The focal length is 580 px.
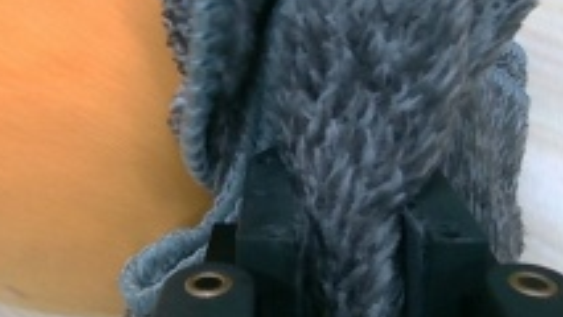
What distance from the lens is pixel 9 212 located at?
0.13m

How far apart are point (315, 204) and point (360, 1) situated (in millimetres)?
28

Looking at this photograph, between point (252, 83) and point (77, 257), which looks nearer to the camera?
point (252, 83)

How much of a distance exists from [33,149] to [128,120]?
0.02m

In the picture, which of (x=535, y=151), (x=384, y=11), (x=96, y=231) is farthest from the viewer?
(x=535, y=151)

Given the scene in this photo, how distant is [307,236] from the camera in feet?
0.27

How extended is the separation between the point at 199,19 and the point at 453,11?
0.04 meters

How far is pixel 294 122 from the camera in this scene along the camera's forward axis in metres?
0.08

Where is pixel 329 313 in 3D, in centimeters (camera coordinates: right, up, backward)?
(0.7, -2.2, -8.0)

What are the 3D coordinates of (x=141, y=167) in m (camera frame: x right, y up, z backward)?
(-0.028, -0.002, -0.115)

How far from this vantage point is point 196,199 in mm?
122

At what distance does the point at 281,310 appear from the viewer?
7.5cm

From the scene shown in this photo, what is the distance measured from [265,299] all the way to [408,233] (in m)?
0.02

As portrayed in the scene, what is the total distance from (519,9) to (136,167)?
0.07 meters

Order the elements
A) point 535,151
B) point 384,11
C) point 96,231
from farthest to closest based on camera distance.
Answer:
point 535,151 → point 96,231 → point 384,11

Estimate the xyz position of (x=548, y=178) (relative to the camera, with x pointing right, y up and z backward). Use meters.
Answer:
(0.087, -0.006, -0.186)

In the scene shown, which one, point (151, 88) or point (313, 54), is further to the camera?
point (151, 88)

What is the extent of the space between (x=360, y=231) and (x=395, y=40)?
1.03 inches

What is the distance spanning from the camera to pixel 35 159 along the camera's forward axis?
0.13m

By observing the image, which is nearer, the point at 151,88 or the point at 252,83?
the point at 252,83

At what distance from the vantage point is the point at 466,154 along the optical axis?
0.10 meters

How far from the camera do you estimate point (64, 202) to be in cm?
13.1

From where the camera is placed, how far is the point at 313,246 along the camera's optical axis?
0.266 ft
